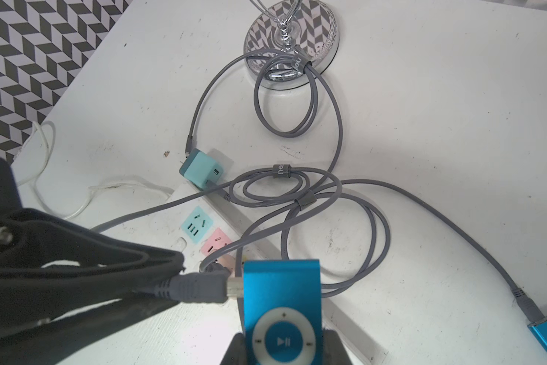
Not the length, the width: how wide is the teal charger?

To fit around the teal charger, the fingers should spread 2.1 in.

Estimate how far the teal charger at (202, 168) lies from the power strip at (189, 218) in the physical scene.

The distance from the power strip to the teal charger is 2.6 in.

What is the distance between the camera and the teal charger?

The teal charger lies at roughly 13.1 in from the camera.

